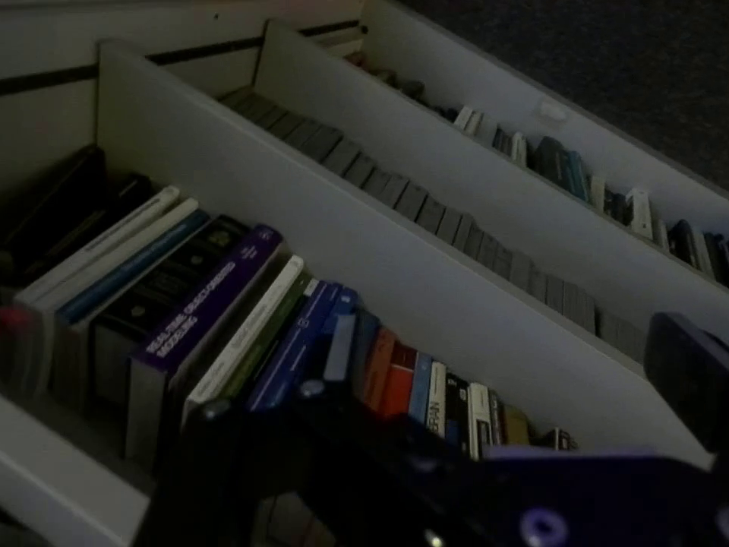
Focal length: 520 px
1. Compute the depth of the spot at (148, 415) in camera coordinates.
Maybe 19.8 inches.
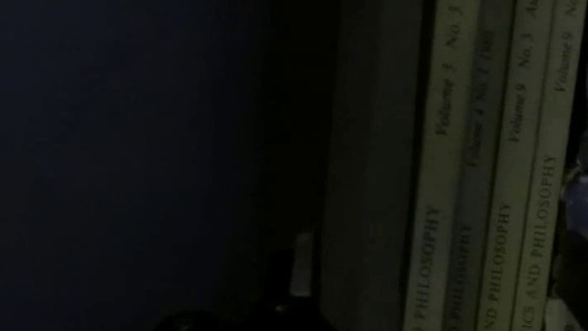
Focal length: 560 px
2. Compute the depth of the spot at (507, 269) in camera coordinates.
Maybe 6.5 inches.
